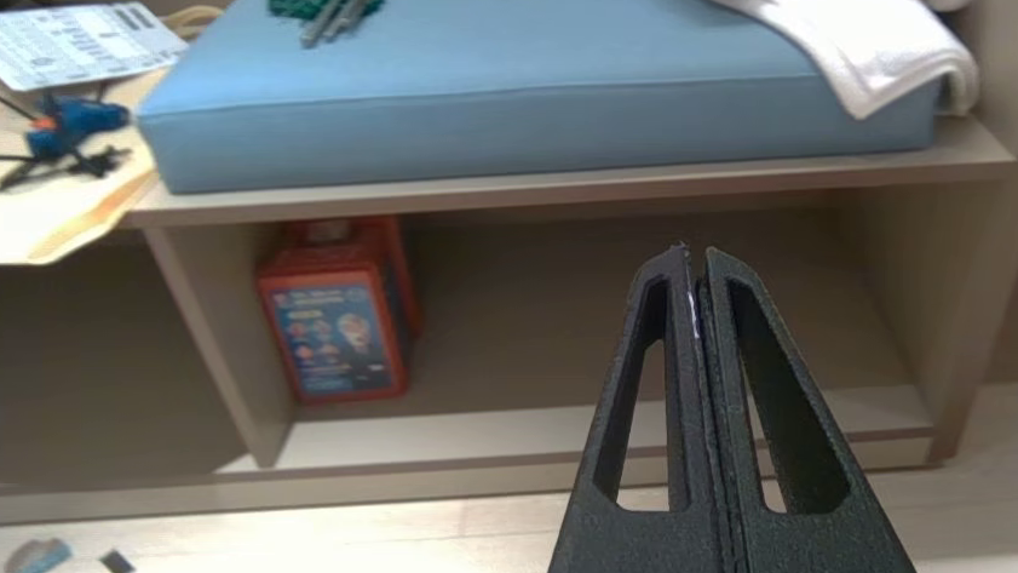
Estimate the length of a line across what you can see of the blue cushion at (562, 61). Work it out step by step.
True size ≈ 56.2 cm
Edge pixels: (158, 86), (796, 48)
Size in pixels = √((796 − 158)² + (86 − 48)²) = 639 px
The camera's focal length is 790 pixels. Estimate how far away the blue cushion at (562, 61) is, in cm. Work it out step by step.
Distance = focal length × true size ÷ size in pixels = 790 × 56.2 ÷ 639 = 69.5 cm
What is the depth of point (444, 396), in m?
0.99
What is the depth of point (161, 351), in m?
1.06
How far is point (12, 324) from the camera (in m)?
1.11
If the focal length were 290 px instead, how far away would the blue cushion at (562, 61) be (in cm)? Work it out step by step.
Distance = focal length × true size ÷ size in pixels = 290 × 56.2 ÷ 639 = 25.5 cm
